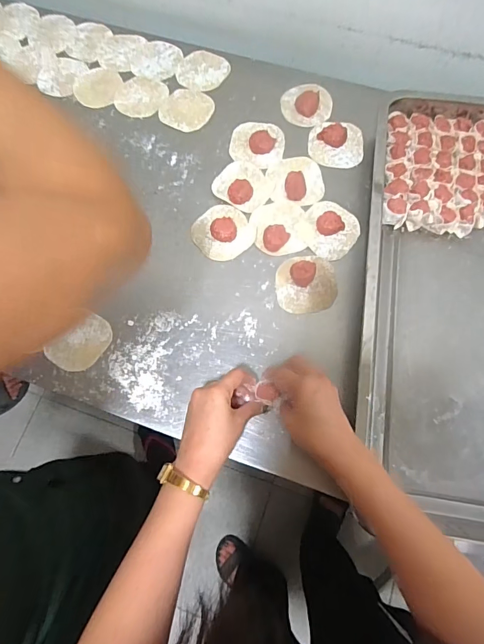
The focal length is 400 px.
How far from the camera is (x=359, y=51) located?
0.641 metres

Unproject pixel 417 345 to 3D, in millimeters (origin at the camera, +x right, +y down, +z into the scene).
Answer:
(225, 31, 519)

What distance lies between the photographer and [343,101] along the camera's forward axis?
635mm

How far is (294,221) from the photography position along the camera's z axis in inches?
22.49

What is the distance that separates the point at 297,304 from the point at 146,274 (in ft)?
0.693

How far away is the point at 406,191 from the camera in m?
0.550

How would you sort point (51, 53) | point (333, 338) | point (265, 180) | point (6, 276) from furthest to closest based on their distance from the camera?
point (51, 53) → point (265, 180) → point (333, 338) → point (6, 276)

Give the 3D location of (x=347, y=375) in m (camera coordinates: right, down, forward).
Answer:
(0.132, 0.067, 0.505)

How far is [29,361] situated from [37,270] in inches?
13.24

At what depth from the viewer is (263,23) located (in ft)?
2.109

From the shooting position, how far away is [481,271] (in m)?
0.544

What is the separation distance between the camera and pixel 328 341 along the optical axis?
523 mm

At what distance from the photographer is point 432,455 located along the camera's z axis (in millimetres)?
476

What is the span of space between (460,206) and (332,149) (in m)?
0.199

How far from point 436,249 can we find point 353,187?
5.84 inches

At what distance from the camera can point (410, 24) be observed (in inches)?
23.25

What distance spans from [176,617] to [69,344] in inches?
34.94

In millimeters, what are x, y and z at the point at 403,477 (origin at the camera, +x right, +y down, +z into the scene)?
(188, 182, 470)

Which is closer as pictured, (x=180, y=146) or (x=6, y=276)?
(x=6, y=276)

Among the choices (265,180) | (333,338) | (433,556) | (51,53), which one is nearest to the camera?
(433,556)

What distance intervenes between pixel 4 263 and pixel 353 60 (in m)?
0.663

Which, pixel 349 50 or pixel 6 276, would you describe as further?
pixel 349 50

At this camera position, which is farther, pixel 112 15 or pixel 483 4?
pixel 112 15
